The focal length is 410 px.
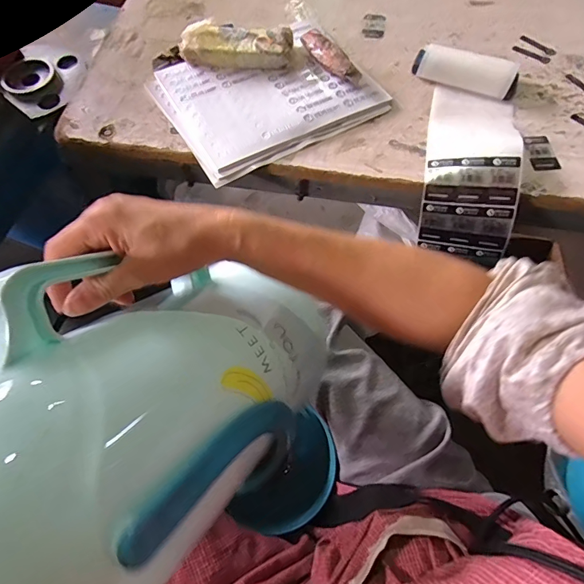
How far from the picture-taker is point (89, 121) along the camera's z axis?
0.52 metres

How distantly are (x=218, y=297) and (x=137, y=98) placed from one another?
37.3 cm

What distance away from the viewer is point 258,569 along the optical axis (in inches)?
15.06

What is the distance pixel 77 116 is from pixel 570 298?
573mm

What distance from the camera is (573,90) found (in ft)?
1.82

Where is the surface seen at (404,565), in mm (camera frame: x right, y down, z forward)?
(92, 224, 336)

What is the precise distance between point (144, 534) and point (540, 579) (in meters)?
0.18

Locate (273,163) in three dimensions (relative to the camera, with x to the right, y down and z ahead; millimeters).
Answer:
(-23, -154, 491)

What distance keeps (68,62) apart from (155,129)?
231 mm

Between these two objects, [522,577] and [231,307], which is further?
[231,307]

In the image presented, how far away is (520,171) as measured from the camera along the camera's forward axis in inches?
18.41

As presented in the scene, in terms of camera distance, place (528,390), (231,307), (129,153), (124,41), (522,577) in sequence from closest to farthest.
(522,577)
(528,390)
(231,307)
(129,153)
(124,41)

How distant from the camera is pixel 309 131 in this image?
506 mm

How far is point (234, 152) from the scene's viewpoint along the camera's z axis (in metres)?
0.48

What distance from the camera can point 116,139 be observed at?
508 millimetres

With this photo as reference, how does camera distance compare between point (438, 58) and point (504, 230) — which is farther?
point (438, 58)

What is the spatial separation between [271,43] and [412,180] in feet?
0.88

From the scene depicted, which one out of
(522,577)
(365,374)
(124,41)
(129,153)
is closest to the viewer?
(522,577)

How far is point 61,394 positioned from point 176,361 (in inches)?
2.48

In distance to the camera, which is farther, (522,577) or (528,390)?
(528,390)

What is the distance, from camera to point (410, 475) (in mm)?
418

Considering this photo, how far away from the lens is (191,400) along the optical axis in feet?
0.72

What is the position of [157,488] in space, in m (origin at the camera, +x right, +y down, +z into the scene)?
(-0.060, 0.087, 0.181)
